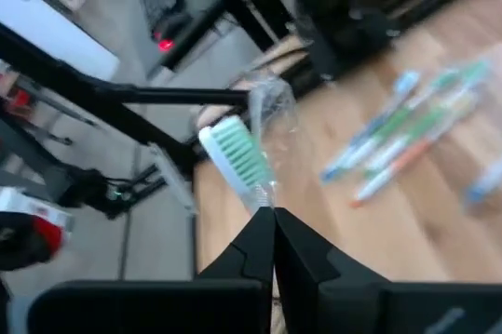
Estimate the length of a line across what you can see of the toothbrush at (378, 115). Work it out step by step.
Real size ~ 18.7 cm
Edges: (323, 181), (416, 71)
Size in pixels = sqrt((416 - 323)**2 + (181 - 71)**2) = 144 px
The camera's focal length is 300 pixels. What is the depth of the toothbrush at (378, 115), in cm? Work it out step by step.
Distance = focal length * real size / size in pixels = 300 * 18.7 / 144 = 39.0 cm
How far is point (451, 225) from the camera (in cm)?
29.9
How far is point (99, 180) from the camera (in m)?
0.666
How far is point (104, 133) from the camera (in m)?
3.377
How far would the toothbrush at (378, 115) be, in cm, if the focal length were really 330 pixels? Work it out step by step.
Distance = focal length * real size / size in pixels = 330 * 18.7 / 144 = 42.9 cm
